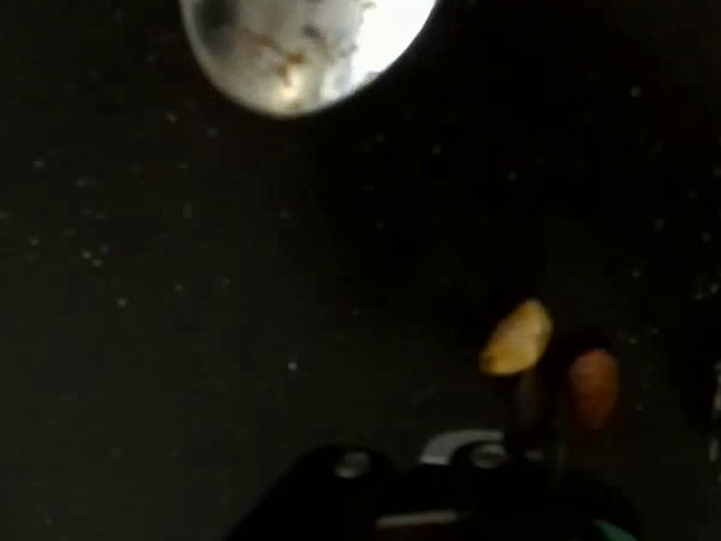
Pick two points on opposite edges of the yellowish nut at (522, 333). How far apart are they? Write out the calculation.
True size ~ 1.5 cm
Edge pixels: (497, 377), (541, 303)
Size in the image = sqrt((541 - 497)**2 + (377 - 303)**2) = 86 px
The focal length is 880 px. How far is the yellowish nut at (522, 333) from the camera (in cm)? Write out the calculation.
Distance from the camera = focal length * true size / size in the image = 880 * 1.5 / 86 = 15.3 cm
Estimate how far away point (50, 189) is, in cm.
13.8
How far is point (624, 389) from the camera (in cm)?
16.7
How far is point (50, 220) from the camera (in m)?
0.141
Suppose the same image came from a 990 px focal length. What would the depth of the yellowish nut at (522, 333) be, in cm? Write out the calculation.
Distance from the camera = focal length * true size / size in the image = 990 * 1.5 / 86 = 17.3 cm
